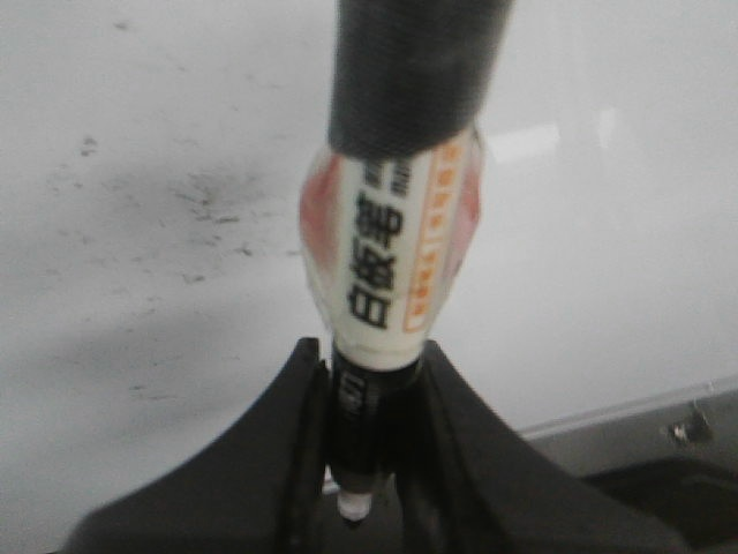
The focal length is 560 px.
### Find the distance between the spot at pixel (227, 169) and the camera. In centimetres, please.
18.8 centimeters

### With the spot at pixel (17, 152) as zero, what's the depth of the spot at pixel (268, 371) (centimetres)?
10.4 centimeters

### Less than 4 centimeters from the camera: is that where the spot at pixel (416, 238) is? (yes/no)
no

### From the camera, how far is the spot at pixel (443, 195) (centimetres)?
6.6 centimeters

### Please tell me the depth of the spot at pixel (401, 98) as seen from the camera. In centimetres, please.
5.7 centimeters

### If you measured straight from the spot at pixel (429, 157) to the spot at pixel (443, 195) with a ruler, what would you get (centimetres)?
0.6 centimeters

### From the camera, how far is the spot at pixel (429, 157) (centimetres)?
6.2 centimeters

